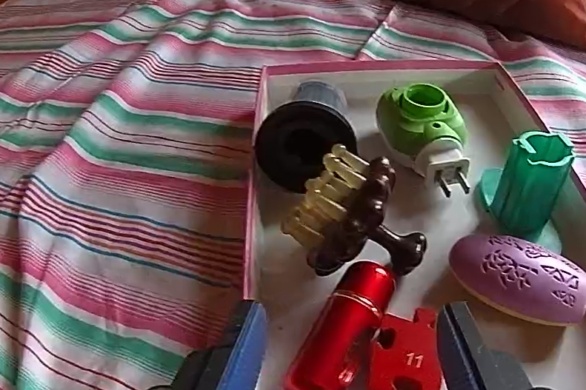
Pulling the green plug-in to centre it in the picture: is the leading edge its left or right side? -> Left
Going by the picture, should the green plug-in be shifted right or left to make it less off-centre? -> Left
